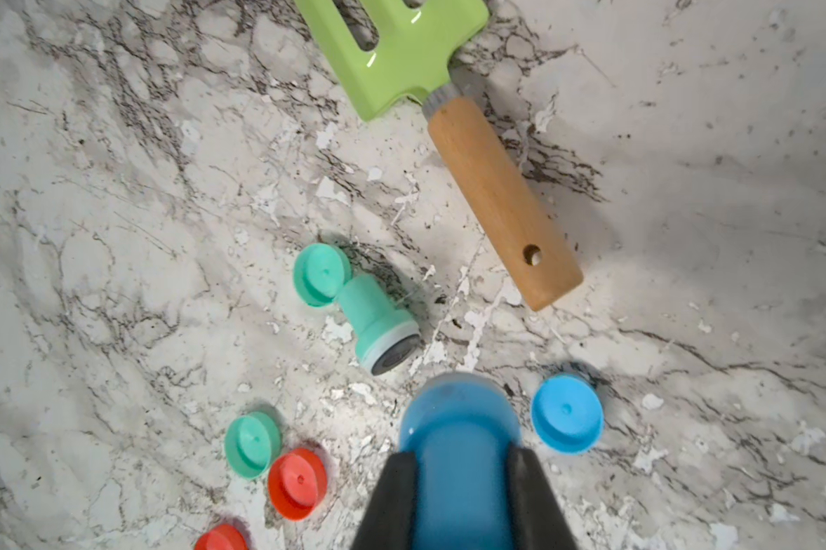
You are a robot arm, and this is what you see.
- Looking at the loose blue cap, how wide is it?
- 1.1 inches
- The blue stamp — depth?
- 3.1 inches
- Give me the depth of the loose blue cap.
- 7.1 inches
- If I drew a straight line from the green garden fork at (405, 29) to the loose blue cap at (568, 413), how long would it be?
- 6.3 inches
